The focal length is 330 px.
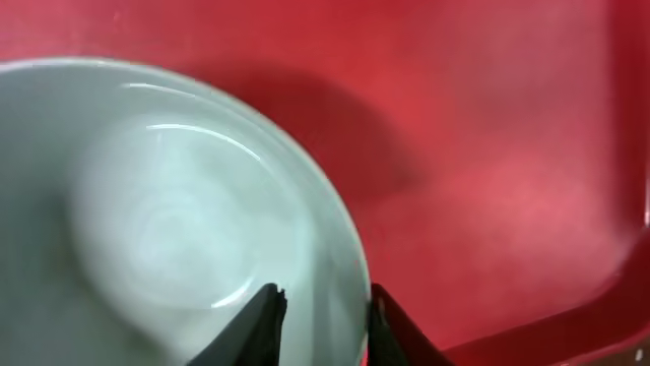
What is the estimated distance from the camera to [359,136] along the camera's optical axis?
0.394 ft

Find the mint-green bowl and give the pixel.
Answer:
(174, 204)

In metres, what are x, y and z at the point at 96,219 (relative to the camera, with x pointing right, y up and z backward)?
(-0.081, -0.013, -0.116)

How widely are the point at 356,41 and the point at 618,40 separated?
100 mm

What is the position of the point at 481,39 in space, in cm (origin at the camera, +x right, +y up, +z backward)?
(5.6, 5.2, -11.7)

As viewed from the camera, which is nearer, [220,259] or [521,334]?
[220,259]

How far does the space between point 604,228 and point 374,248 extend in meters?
0.10

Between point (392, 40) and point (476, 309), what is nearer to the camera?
point (392, 40)

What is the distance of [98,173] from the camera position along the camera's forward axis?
0.11 meters

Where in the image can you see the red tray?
(488,153)

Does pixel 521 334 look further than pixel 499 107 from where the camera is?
Yes

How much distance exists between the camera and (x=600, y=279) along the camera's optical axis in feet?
0.50

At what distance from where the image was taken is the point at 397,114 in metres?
0.12

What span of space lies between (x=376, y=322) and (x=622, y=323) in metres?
0.14

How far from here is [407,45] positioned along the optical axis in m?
0.12

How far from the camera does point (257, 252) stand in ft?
0.40

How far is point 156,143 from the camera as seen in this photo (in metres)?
0.11

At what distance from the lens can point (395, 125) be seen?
0.12m

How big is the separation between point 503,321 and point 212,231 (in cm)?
13.5
